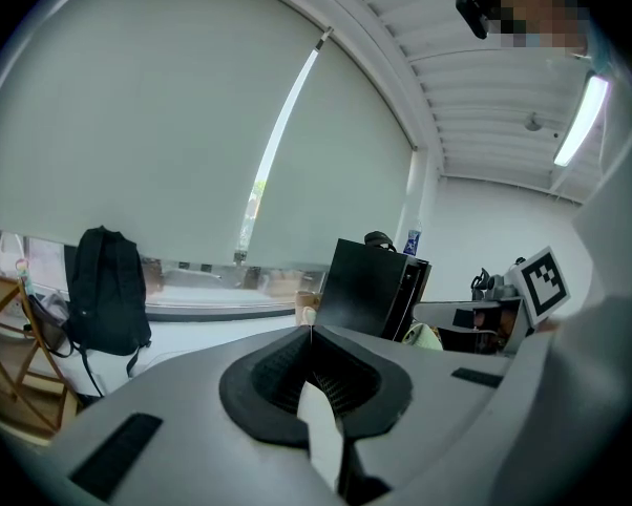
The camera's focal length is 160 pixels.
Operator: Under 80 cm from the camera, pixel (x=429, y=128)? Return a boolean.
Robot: False
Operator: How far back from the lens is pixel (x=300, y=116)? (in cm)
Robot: Roughly 72.1 cm.
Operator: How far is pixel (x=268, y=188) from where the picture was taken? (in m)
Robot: Roughly 0.741 m.
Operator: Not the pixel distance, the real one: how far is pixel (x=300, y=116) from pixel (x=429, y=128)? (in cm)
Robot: Roughly 202.2 cm.
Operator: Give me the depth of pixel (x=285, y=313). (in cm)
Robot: Roughly 114.0 cm.
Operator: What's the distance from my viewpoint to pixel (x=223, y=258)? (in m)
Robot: Roughly 0.728 m.
